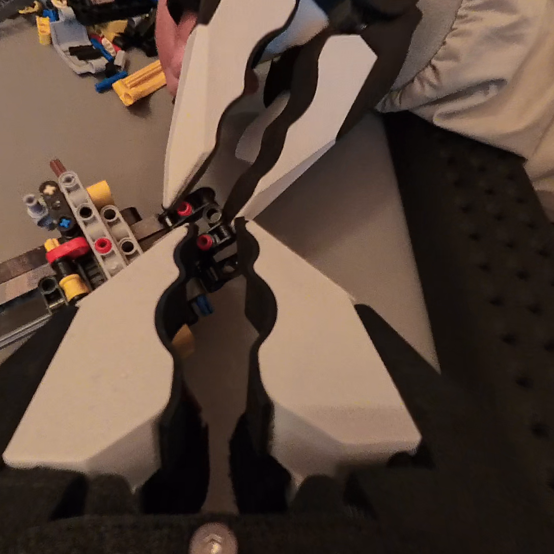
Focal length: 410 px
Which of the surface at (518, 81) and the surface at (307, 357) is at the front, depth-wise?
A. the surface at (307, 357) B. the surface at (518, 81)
A

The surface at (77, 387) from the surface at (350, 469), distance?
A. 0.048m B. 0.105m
A

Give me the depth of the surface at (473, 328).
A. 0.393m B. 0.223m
B

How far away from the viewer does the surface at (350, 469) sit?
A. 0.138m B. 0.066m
B

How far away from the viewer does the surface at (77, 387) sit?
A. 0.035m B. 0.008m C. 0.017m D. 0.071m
D

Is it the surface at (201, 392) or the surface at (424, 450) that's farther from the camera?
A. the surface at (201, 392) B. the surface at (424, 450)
A

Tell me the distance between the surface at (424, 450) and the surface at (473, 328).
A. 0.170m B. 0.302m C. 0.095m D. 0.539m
A

